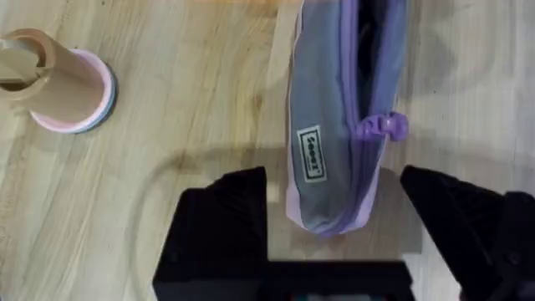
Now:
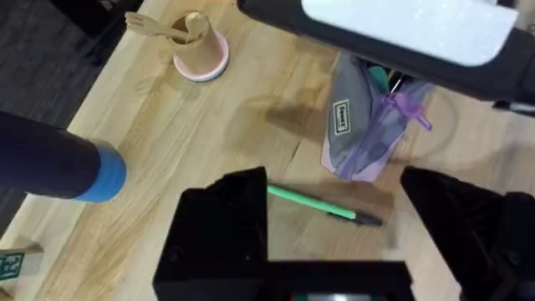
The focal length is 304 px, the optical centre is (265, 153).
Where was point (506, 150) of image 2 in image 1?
[526, 134]
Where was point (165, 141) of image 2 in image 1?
[49, 236]
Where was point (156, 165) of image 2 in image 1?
[45, 277]
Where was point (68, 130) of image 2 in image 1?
out of view
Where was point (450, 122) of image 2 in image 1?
[445, 111]
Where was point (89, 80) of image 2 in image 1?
out of view
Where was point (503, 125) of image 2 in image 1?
[514, 100]
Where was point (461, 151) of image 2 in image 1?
[469, 149]
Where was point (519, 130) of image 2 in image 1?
out of view
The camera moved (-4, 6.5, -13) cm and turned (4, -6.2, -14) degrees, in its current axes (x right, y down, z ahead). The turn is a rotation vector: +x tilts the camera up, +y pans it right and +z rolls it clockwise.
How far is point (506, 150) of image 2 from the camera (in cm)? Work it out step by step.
In image 1: (526, 134)
Lens distortion: small
With the camera's turn undone = (526, 134) rotated by (-4, 6.2, 14) degrees = (584, 229)
Shift in y = 229 - 150 = 79 px
Pixels from centre = 229 - 153 = 76 px
Depth = (focal length * move down - pixels from centre * move ahead) / shift = (304 * 6.5 - 76 * (-13)) / 79 = (1976 - (-988)) / 79 = 2964 / 79 = 37.5 cm
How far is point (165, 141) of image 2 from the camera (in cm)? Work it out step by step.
In image 1: (49, 236)
Lens distortion: small
With the camera's turn undone = (49, 236) rotated by (-4, 6.2, 14) degrees = (77, 204)
Shift in x = 77 - 165 = -88 px
Pixels from centre = 77 - 265 = -188 px
Depth = (focal length * move right - pixels from centre * move ahead) / shift = (304 * (-4) - (-188) * (-13)) / (-88) = (-1216 - 2444) / (-88) = -3660 / (-88) = 41.6 cm
